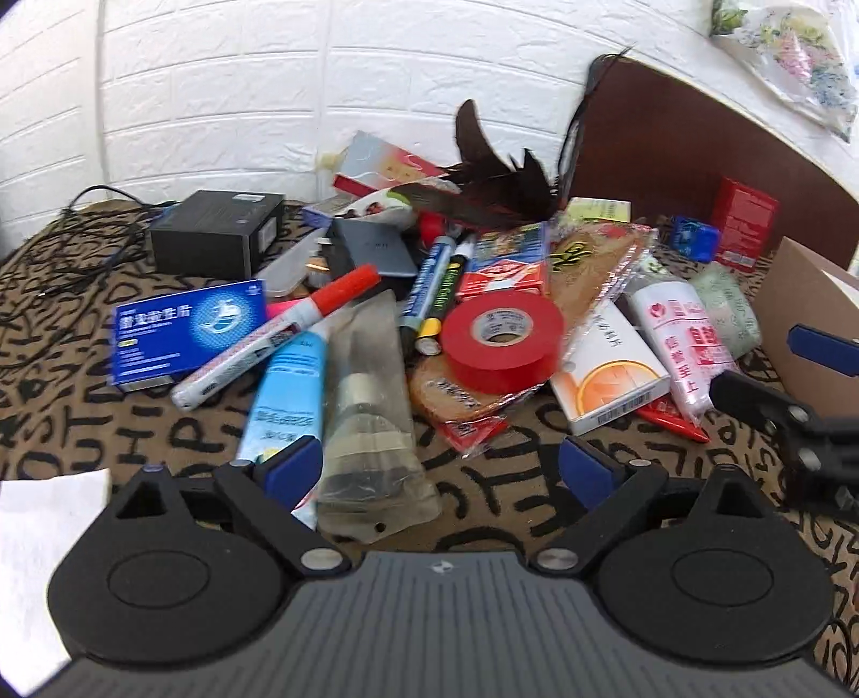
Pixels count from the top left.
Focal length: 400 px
Which side of the red tape roll at pixel <526, 321>, left or right as the camera sees it, would you poke so that it slides closer to the blue pack at pixel <162, 337>?
1) right
2) left
=> 1)
To widen the gap between the red tape roll at pixel <526, 321> and the blue pack at pixel <162, 337> by nudging only the blue pack at pixel <162, 337>, which side of the blue pack at pixel <162, 337> do you touch, right or left, in the camera's view?
1) left
2) right
=> 2)
